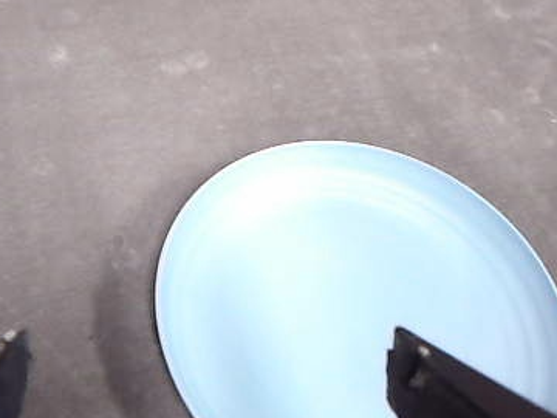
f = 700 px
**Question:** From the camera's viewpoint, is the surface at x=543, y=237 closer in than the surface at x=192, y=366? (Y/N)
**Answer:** N.

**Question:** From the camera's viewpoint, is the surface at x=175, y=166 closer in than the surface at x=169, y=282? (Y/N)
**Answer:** N.

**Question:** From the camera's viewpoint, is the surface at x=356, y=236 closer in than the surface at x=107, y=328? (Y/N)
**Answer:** N.

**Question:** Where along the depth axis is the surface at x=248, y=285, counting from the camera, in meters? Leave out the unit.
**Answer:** 0.361

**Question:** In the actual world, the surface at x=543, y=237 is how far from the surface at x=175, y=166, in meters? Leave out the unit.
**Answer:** 0.220

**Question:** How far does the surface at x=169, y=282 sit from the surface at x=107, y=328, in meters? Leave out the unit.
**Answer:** 0.038

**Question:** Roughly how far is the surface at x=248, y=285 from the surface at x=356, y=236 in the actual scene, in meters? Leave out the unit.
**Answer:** 0.071

